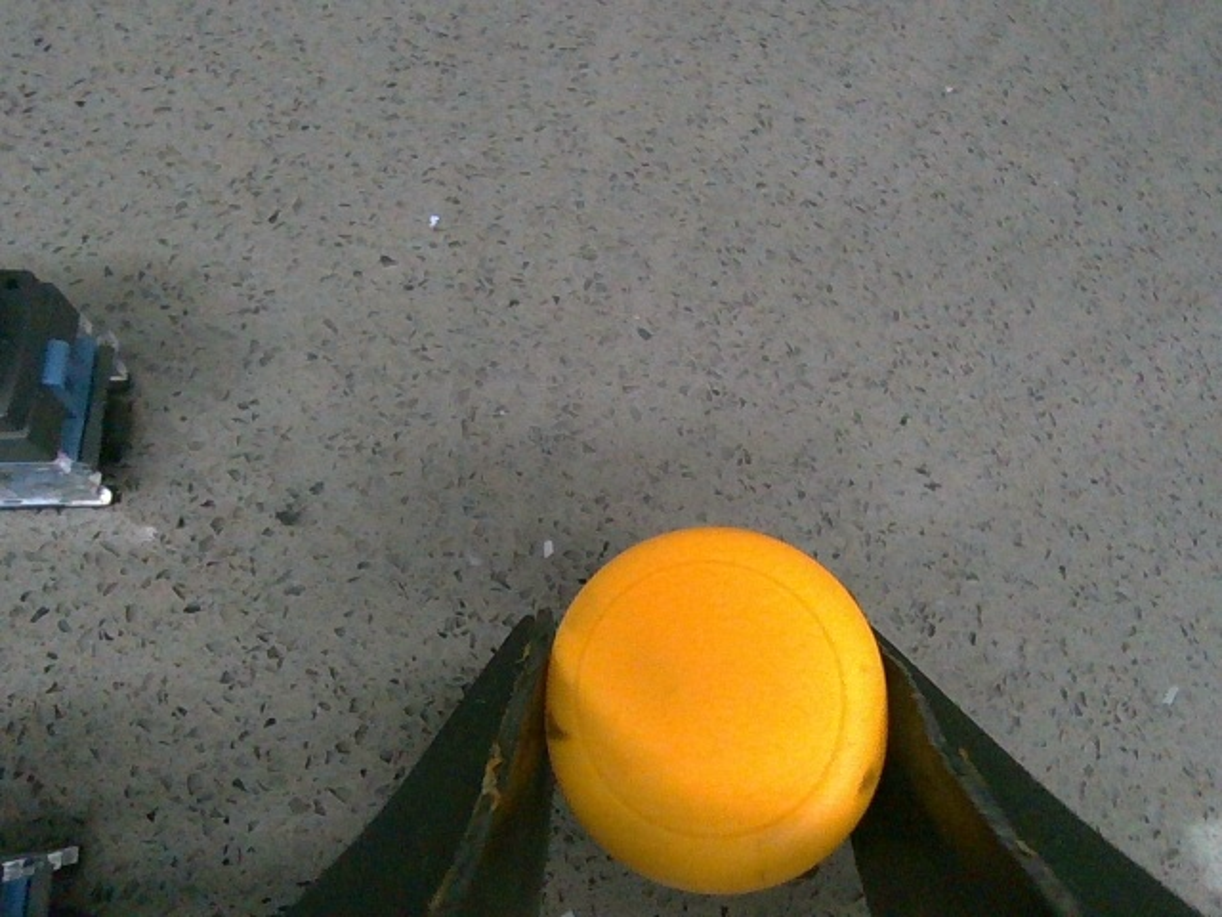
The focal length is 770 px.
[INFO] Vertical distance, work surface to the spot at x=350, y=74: 0.0 centimeters
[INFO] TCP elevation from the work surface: 5.3 centimeters
